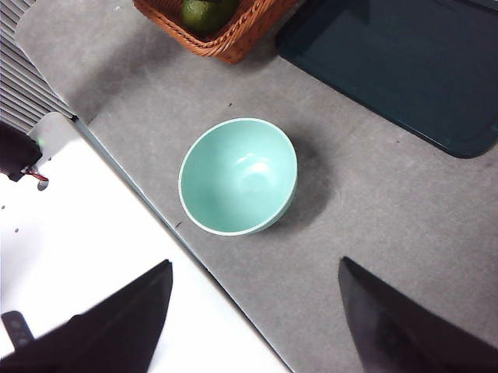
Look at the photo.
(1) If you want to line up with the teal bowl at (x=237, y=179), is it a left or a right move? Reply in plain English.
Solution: Relative to my fingers, the teal bowl at (x=237, y=179) is on my left.
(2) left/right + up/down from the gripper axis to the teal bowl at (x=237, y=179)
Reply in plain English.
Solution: In gripper coordinates, pointing the fingers straight at the teal bowl at (x=237, y=179) calls for a shift of 2.0 centimetres left and 6.1 centimetres down.
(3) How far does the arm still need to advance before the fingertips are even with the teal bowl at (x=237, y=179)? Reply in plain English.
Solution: The fingertips would draw even with the teal bowl at (x=237, y=179) after a forward move of 25.7 centimetres.
